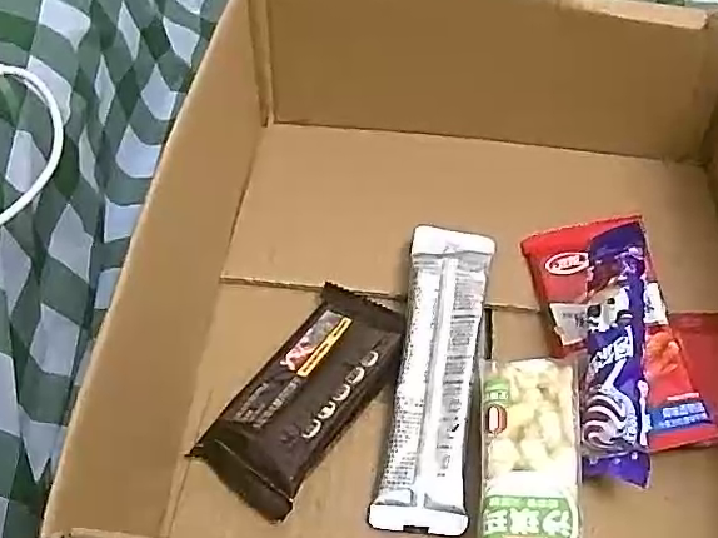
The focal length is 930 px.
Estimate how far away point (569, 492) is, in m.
0.348
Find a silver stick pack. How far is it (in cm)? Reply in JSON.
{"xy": [435, 382], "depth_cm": 39.8}
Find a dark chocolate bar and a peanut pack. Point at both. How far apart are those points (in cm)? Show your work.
Dark chocolate bar: pixel (308, 400), depth ≈ 39.4 cm
Peanut pack: pixel (529, 469), depth ≈ 35.7 cm
Gap across the image ≈ 9.1 cm
Depth gap = 39.4 - 35.7 = 3.7 cm
Total distance = √(gap across the image² + depth gap²) = √(9.1² + 3.7²) = 9.8 cm
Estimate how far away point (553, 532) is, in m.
0.337
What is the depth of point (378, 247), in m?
0.470
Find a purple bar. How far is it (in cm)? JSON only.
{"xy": [614, 369], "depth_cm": 37.1}
